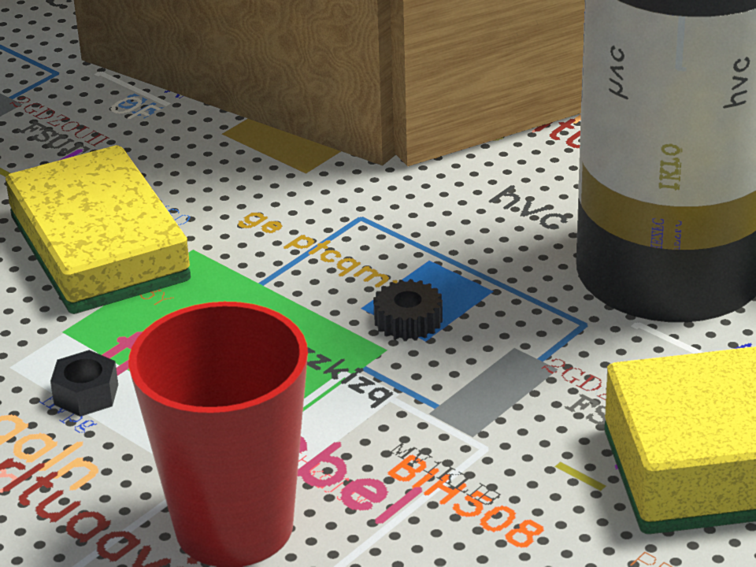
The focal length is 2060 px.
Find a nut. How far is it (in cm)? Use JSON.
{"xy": [84, 383], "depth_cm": 87.8}
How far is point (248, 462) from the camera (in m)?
0.766
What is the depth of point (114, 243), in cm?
94.1
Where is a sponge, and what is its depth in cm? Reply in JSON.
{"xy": [98, 228], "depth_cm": 95.1}
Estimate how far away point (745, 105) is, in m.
0.862
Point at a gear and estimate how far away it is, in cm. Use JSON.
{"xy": [408, 309], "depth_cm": 91.7}
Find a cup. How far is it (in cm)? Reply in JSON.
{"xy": [229, 447], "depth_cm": 75.8}
